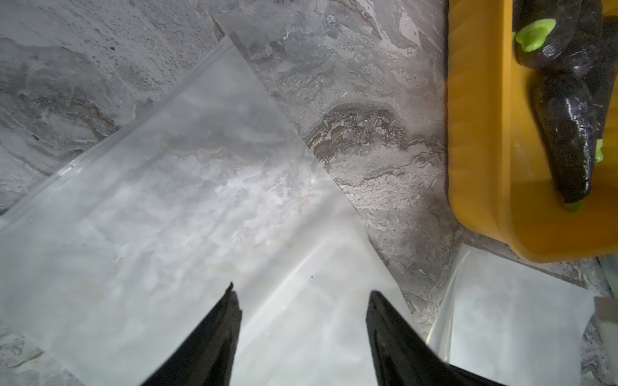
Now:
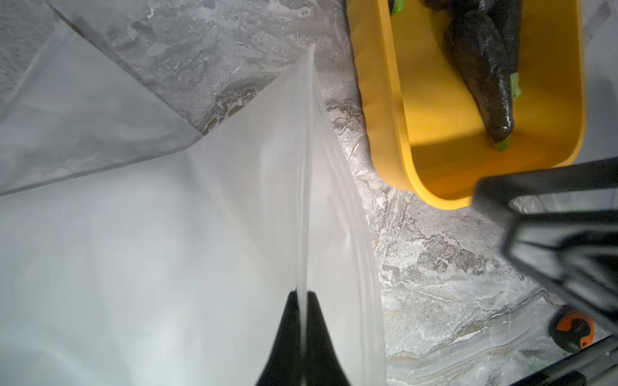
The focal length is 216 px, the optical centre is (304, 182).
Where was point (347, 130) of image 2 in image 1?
[428, 165]
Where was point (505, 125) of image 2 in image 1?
[581, 188]
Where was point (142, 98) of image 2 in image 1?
[266, 106]
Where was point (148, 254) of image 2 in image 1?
[245, 245]
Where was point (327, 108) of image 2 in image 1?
[414, 142]
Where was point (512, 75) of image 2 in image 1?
[598, 141]
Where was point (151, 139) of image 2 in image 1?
[266, 143]
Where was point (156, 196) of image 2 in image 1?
[260, 194]
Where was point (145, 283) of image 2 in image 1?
[237, 270]
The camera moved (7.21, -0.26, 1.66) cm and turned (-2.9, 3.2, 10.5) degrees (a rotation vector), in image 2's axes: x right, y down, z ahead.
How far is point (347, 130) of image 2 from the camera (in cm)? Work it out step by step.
Match in image 1: (428, 165)
Lens distortion: small
Corrected for the turn = (428, 165) rotated by (2.9, -3.2, -10.5) degrees = (407, 134)
Parallax in x = 407 - 347 = 60 px
Pixels from centre = 407 - 304 = 103 px
Depth = (focal length * move right - pixels from centre * move ahead) / parallax = (216 * 7.21 - 103 * 1.66) / 60 = (1557.36 - 170.98) / 60 = 1386.38 / 60 = 23.1 cm
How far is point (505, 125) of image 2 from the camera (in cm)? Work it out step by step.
Match in image 1: (581, 188)
Lens distortion: small
Corrected for the turn = (581, 188) rotated by (2.9, -3.2, -10.5) degrees = (548, 131)
Parallax in x = 548 - 505 = 43 px
Pixels from centre = 548 - 304 = 244 px
Depth = (focal length * move right - pixels from centre * move ahead) / parallax = (216 * 7.21 - 244 * 1.66) / 43 = (1557.36 - 405.04) / 43 = 1152.32 / 43 = 26.8 cm
